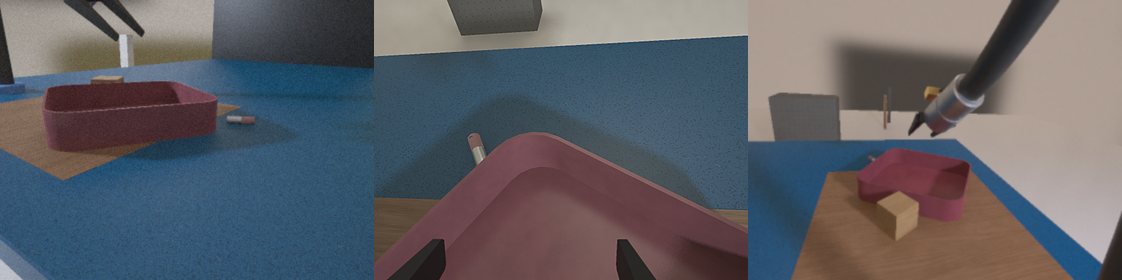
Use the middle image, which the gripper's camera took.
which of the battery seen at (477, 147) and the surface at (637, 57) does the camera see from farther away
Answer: The surface at (637, 57), by depth.
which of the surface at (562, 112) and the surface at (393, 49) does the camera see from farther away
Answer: The surface at (393, 49), by depth.
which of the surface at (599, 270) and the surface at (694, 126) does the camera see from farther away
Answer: The surface at (694, 126), by depth.
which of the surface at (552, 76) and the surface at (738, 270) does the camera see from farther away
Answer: The surface at (552, 76), by depth.
